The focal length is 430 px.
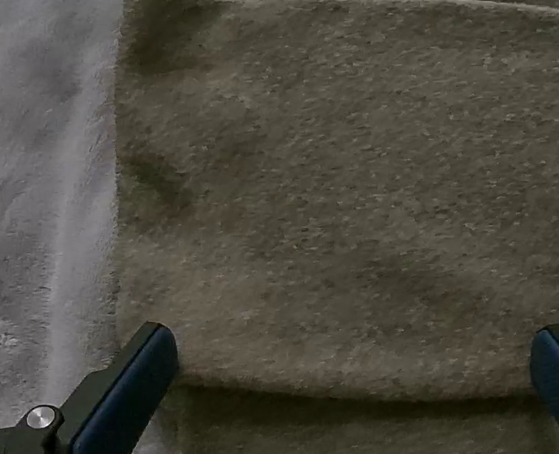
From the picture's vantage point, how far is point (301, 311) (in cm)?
11.2

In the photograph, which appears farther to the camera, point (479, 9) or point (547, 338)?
point (479, 9)

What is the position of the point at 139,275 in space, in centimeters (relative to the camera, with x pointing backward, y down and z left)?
(-12.4, 1.5, 4.2)

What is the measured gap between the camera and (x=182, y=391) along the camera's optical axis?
4.62 inches

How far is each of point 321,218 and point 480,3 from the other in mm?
84

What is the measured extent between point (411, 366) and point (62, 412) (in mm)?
83

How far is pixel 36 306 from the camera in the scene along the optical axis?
0.425 feet

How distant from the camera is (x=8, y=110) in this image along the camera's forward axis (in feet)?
0.465

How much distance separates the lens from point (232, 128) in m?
0.123

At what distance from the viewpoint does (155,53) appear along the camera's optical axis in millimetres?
132

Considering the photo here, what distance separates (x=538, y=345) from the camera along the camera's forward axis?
0.089 metres

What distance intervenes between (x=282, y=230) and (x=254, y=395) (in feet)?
0.153

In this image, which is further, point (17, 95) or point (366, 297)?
point (17, 95)

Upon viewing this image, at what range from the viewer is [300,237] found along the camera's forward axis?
0.116 metres

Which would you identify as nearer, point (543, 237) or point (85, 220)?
point (543, 237)

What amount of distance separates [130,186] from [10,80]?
0.263 feet

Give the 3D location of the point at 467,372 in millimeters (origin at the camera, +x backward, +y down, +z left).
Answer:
(-99, 38, -47)
